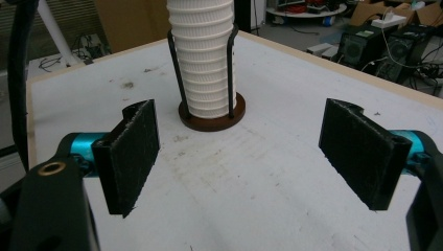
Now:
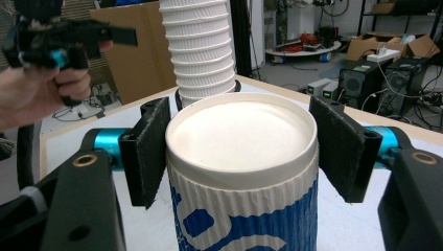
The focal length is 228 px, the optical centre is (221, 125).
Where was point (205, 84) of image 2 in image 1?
[200, 22]
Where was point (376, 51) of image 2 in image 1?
[382, 16]
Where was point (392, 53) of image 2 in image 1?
[398, 20]
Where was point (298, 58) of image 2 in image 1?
[300, 19]
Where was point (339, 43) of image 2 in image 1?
[344, 6]
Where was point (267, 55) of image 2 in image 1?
[268, 15]
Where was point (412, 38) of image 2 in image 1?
[421, 4]
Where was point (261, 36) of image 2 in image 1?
out of view
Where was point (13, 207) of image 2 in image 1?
on the gripper
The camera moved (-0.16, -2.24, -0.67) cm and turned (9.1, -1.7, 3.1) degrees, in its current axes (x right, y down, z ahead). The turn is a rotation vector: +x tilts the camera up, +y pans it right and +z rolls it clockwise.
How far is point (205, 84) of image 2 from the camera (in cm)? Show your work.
Match in image 1: (200, 22)
Lens distortion: small
Corrected for the turn = (200, 22) rotated by (-9.1, 1.7, -3.1) degrees = (204, 64)
Disparity in y = 64 − 84 = -20 px
Pixels from centre = 64 − 125 = -61 px
Depth = (focal length × move down − pixels from centre × move ahead) / disparity = (228 × (-2.24) − (-61) × (-0.67)) / (-20) = (-510.72 − 40.87) / (-20) = -551.59 / (-20) = 27.6 cm
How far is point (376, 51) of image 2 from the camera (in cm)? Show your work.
Match in image 1: (382, 16)
Lens distortion: small
Corrected for the turn = (382, 16) rotated by (-9.1, 1.7, -3.1) degrees = (377, 48)
Disparity in y = 48 − 51 = -3 px, too small to triangulate
Depth ≈ 155.6 cm
